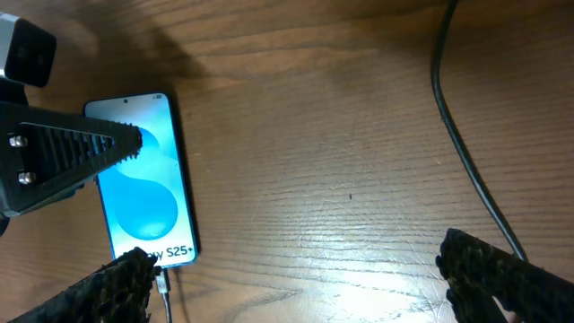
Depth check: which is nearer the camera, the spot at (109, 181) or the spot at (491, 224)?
The spot at (491, 224).

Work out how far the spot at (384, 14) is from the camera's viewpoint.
0.194 metres.

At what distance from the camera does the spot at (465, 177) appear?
0.190 metres.

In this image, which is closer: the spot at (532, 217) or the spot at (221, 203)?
The spot at (532, 217).

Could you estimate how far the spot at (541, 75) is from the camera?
0.170 metres.

